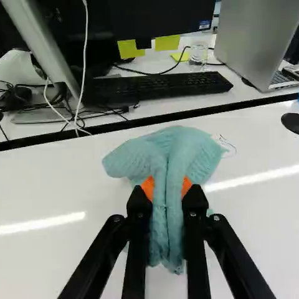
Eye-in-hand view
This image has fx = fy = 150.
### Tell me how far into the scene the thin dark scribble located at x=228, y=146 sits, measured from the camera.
32.7 cm

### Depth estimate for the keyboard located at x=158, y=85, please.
44.7 cm

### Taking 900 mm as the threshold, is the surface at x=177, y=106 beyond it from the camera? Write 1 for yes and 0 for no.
0

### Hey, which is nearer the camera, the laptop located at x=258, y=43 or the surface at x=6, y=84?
the laptop located at x=258, y=43

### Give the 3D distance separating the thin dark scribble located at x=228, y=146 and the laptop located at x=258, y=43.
33.3 cm

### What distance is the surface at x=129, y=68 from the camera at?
60.1 cm

